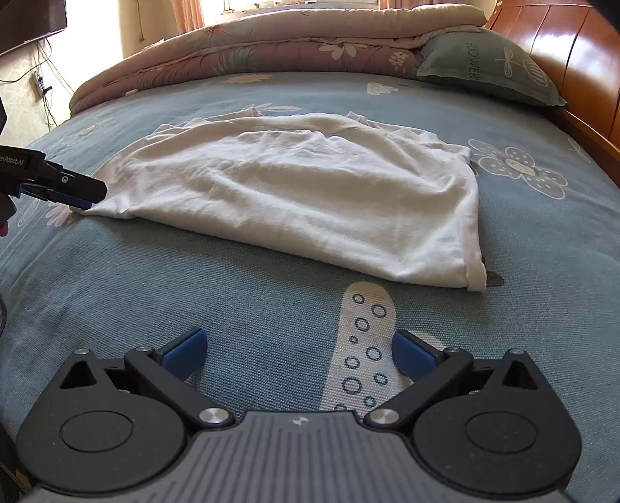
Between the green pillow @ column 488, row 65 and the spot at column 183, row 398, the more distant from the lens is the green pillow @ column 488, row 65.
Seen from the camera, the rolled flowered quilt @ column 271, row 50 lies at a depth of 74 centimetres.
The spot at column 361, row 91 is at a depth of 51 centimetres.
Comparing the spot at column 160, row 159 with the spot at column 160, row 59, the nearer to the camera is the spot at column 160, row 159.
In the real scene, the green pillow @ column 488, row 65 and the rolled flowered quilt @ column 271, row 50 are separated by 65 centimetres, point to point.
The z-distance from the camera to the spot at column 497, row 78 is 49 centimetres.
